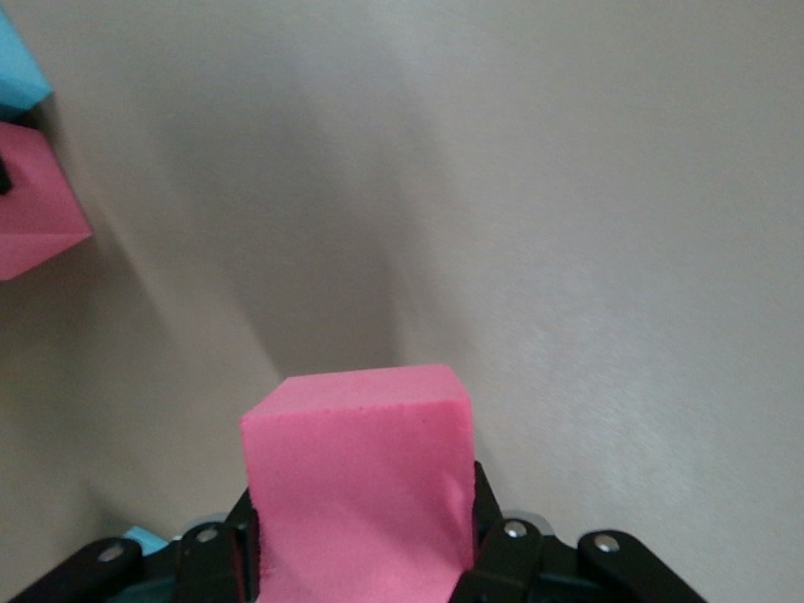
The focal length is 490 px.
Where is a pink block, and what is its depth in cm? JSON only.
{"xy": [361, 455], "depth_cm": 12.2}
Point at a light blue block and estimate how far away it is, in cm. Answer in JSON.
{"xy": [23, 84], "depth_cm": 23.4}
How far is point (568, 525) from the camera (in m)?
0.253
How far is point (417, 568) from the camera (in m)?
0.123
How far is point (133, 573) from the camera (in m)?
0.104
